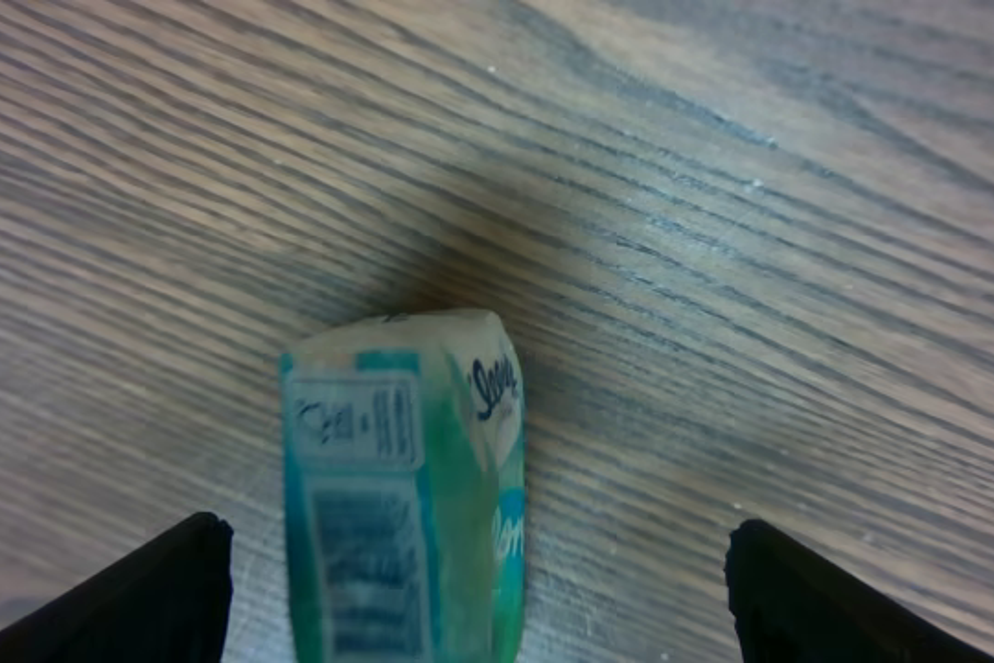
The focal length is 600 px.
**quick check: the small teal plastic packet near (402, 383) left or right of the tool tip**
left

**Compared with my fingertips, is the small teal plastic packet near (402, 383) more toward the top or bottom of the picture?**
top

